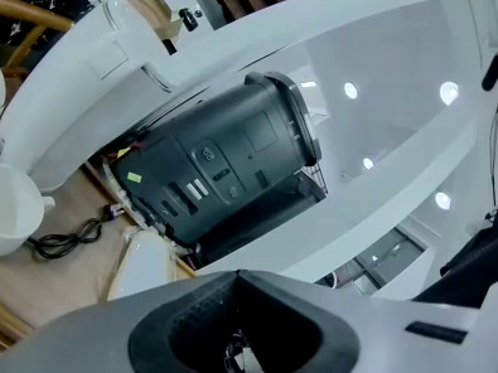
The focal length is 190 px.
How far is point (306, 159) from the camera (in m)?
0.970
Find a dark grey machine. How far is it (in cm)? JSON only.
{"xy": [208, 161], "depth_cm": 83.7}
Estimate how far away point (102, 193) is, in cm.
33.5
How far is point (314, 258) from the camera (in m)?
0.738
